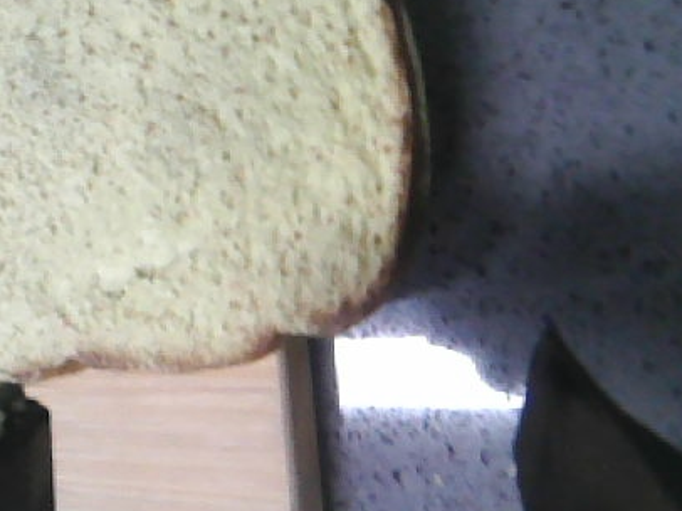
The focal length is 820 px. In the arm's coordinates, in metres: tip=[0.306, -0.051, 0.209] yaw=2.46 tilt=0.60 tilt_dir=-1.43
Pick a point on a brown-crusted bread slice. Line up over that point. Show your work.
Brown-crusted bread slice: pixel (168, 105)
Going straight down, the gripper lands at: (461, 350)
Gap right in the picture: about -0.060 m
Gap up in the picture: about 0.062 m
Picture right, in the arm's axes = (cos(yaw), sin(yaw)) = (cos(2.46), sin(2.46)) = (-0.777, 0.630)
Picture up, in the arm's axes = (-sin(yaw), cos(yaw)) = (-0.630, -0.777)
Move = gap right * picture right + gap up * picture up = -0.060 * (-0.777, 0.630) + 0.062 * (-0.630, -0.777) = (0.008, -0.086) m
Goal = tip + move = (0.306, -0.051) + (0.008, -0.086) = (0.314, -0.137) m
Distance to move = sqrt(0.008^2 + (-0.086)^2) = 0.086 m
Lined up before the move (within 0.02 m)? 0.086 >= 0.02, so no
